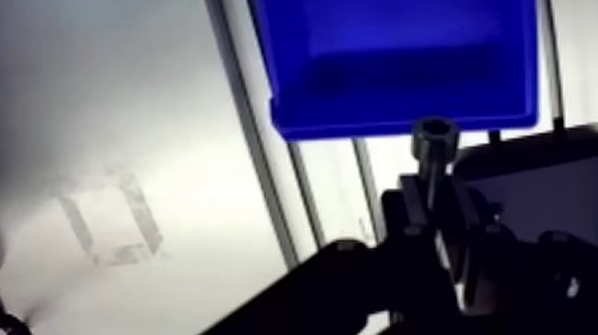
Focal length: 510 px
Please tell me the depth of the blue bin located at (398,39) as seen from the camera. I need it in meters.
Roughly 0.336 m from the viewpoint.
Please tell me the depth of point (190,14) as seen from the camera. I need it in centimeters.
About 35.0 cm from the camera.
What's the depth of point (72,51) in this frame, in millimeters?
The camera is 383 mm from point (72,51).
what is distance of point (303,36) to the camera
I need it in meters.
That's 0.345 m.
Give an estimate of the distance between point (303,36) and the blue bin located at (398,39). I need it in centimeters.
I'd say 6.5 cm.
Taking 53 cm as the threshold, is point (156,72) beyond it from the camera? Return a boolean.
false
